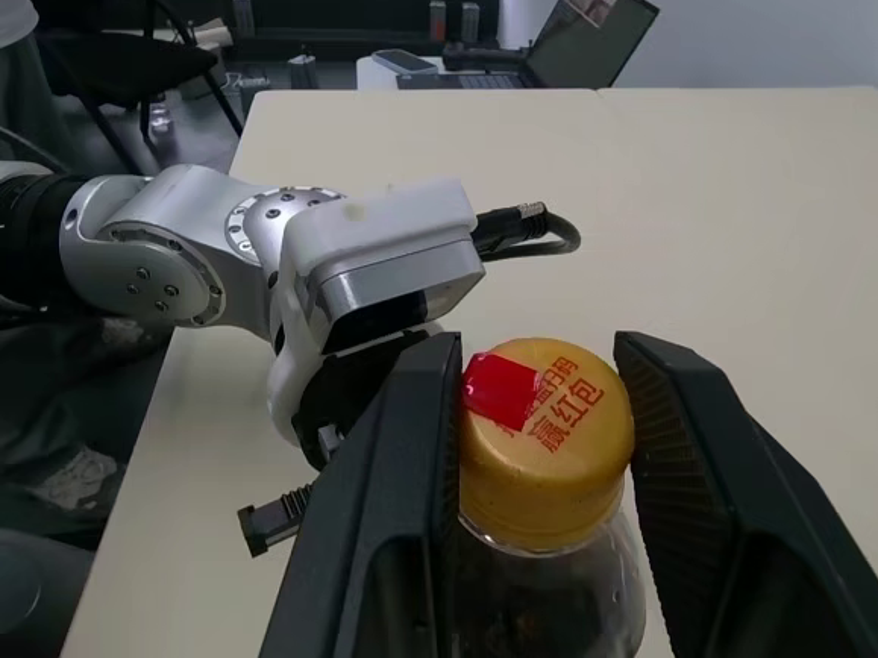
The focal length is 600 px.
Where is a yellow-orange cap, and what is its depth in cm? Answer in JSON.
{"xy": [543, 484], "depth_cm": 7.8}
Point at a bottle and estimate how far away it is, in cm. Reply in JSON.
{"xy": [548, 582], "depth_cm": 9.0}
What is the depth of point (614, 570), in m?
0.096
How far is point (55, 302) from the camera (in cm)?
25.8
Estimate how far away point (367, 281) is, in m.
0.137
